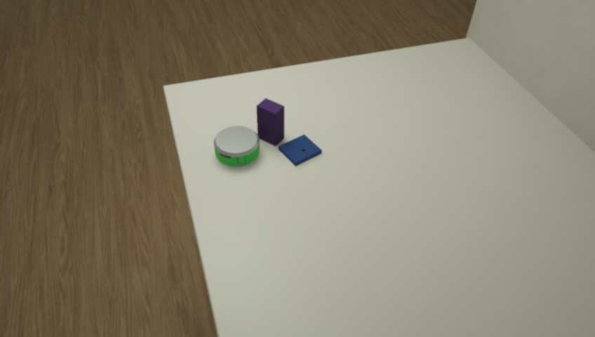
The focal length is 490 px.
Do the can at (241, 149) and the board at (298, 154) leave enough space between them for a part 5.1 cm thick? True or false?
False
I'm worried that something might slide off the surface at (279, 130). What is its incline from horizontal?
90 degrees
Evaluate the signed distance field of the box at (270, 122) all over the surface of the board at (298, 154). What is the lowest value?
0.9 cm
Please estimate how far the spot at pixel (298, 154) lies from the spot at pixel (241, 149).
11.0 cm
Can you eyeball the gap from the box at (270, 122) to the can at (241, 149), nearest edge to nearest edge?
1.3 cm
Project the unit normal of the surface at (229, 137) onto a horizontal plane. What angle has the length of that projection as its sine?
0 degrees
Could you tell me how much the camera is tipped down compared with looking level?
45 degrees
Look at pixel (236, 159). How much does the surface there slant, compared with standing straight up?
1 degree
